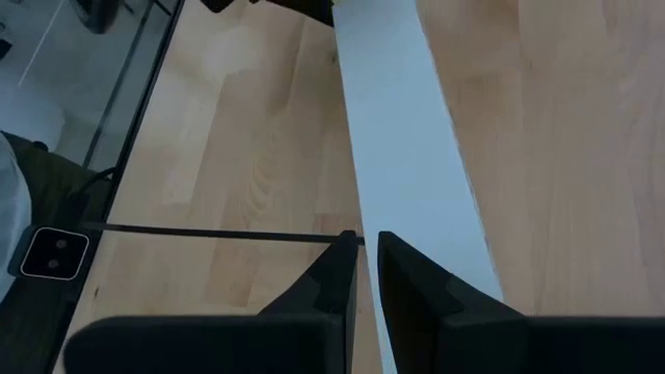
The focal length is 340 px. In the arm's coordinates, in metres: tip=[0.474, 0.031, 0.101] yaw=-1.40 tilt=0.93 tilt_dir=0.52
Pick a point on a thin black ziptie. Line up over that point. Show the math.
Thin black ziptie: pixel (209, 234)
Going straight down, the gripper lands at: (430, 301)
Offset right in the picture ≈ -0.190 m
Offset up in the picture ≈ 0.071 m
Picture right, in the arm's axes = (cos(yaw), sin(yaw)) = (cos(-1.40), sin(-1.40)) = (0.170, -0.985)
Picture up, in the arm's axes = (-sin(yaw), cos(yaw)) = (0.985, 0.170)
Move = offset right · picture right + offset up · picture up = -0.190 · (0.170, -0.985) + 0.071 · (0.985, 0.170) = (0.038, 0.199) m
Target = tip + move = (0.474, 0.031) + (0.038, 0.199) = (0.512, 0.230) m
Distance to move = √(0.038² + 0.199²) = 0.203 m
Lined up before the move (within 0.02 m)? 0.203 ≥ 0.02, so no
